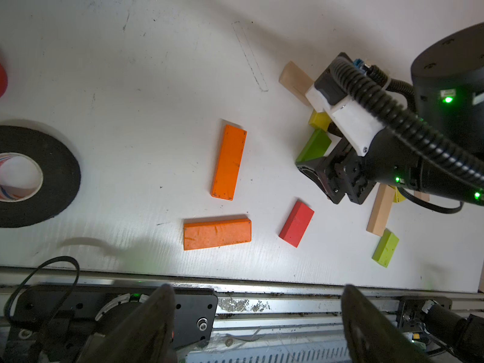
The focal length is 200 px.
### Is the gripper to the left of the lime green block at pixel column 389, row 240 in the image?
Yes

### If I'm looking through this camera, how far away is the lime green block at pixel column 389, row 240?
388 millimetres

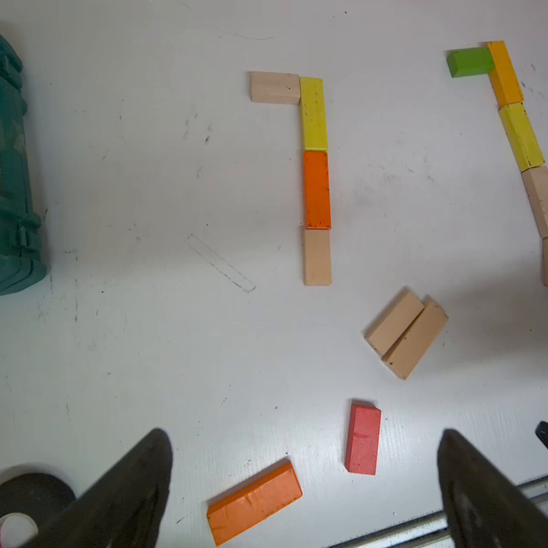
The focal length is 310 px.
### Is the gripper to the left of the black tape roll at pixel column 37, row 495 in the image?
No

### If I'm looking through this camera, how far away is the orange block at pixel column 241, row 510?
289 millimetres

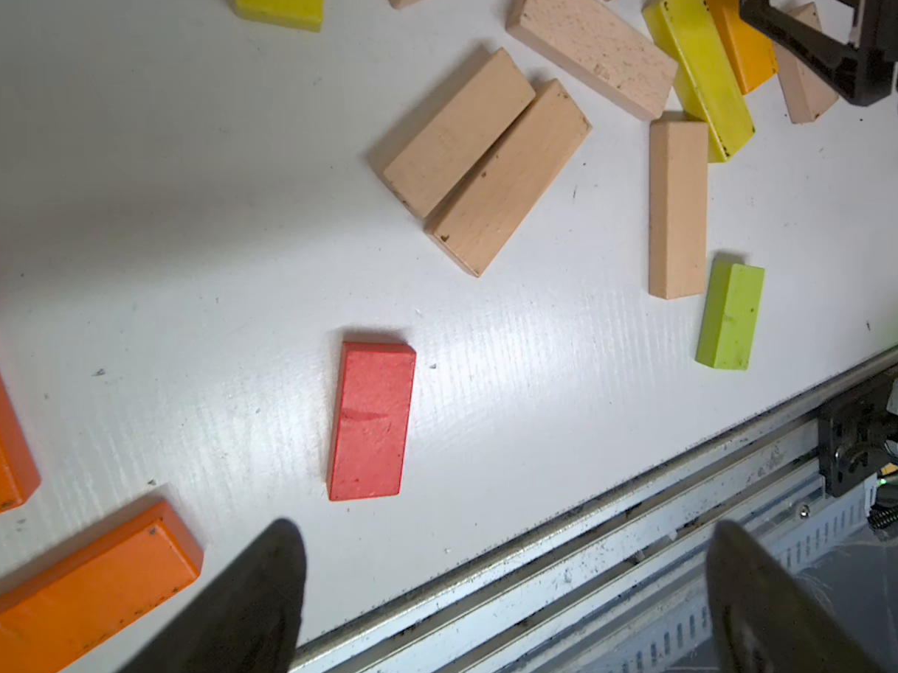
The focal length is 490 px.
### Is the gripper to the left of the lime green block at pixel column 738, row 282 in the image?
Yes

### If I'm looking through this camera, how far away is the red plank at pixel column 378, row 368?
202 millimetres

